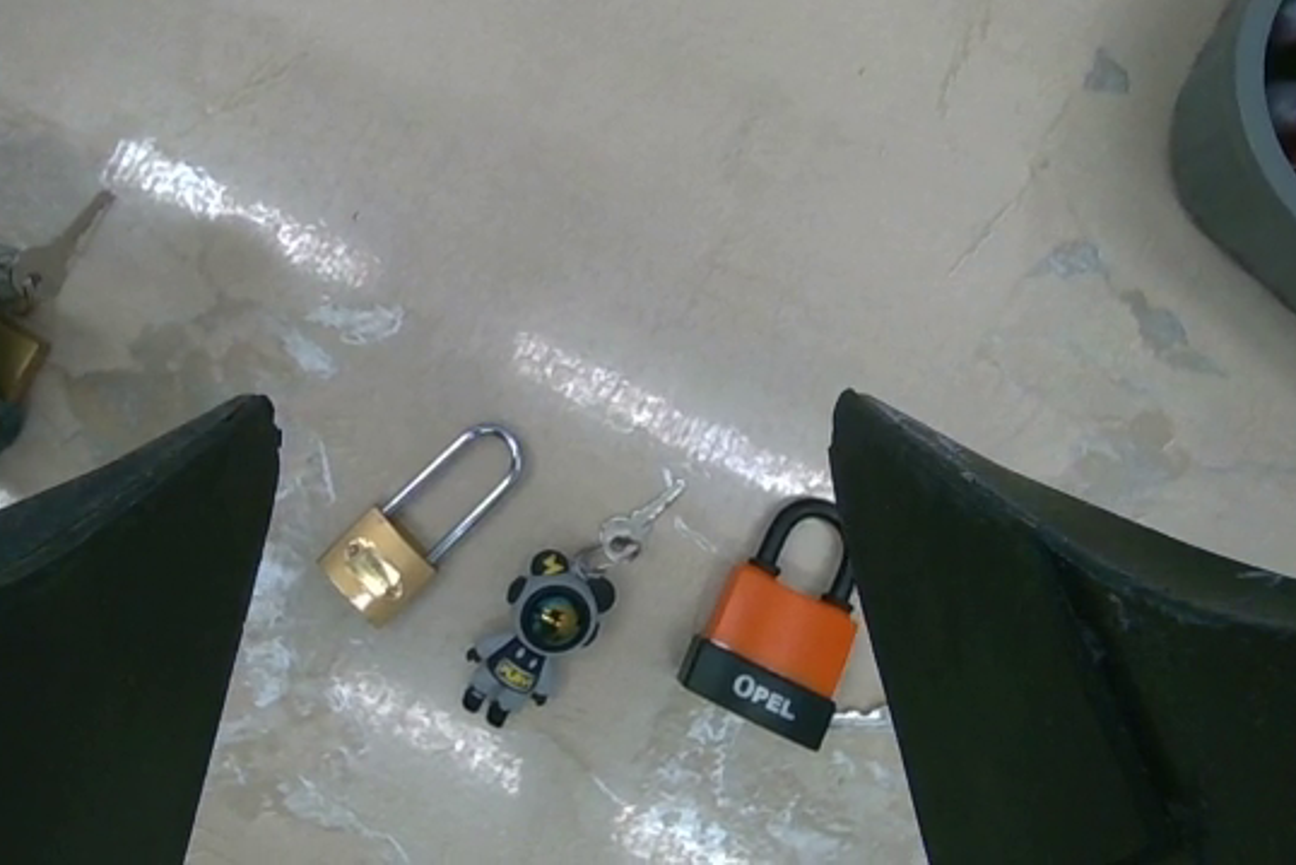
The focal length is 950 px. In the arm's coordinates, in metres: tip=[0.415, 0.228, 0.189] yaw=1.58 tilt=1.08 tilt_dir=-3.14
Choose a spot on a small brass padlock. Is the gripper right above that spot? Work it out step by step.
Small brass padlock: at (379, 569)
Where the gripper would land: (556, 460)
Gap right in the image ≈ -0.056 m
Gap up in the image ≈ -0.034 m
Image right, in the arm's axes = (cos(yaw), sin(yaw)) = (cos(1.58), sin(1.58)) = (-0.009, 1.000)
Image up, in the arm's axes = (-sin(yaw), cos(yaw)) = (-1.000, -0.009)
Move = gap right × image right + gap up × image up = -0.056 × (-0.009, 1.000) + (-0.034) × (-1.000, -0.009) = (0.035, -0.056) m
Goal = tip + move = (0.415, 0.228) + (0.035, -0.056) = (0.450, 0.172) m
Length of the move = √(0.035² + (-0.056)²) = 0.066 m
Lined up (within 0.02 m)? 0.066 ≥ 0.02, so no
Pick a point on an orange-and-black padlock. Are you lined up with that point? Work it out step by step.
Orange-and-black padlock: at (769, 658)
Where the gripper would land: (556, 460)
Gap right in the image ≈ 0.064 m
Gap up in the image ≈ -0.061 m
Image right, in the arm's axes = (cos(yaw), sin(yaw)) = (cos(1.58), sin(1.58)) = (-0.009, 1.000)
Image up, in the arm's axes = (-sin(yaw), cos(yaw)) = (-1.000, -0.009)
Move = gap right × image right + gap up × image up = 0.064 × (-0.009, 1.000) + (-0.061) × (-1.000, -0.009) = (0.060, 0.065) m
Goal = tip + move = (0.415, 0.228) + (0.060, 0.065) = (0.475, 0.293) m
Length of the move = √(0.060² + 0.065²) = 0.088 m
Lined up (within 0.02 m)? 0.088 ≥ 0.02, so no
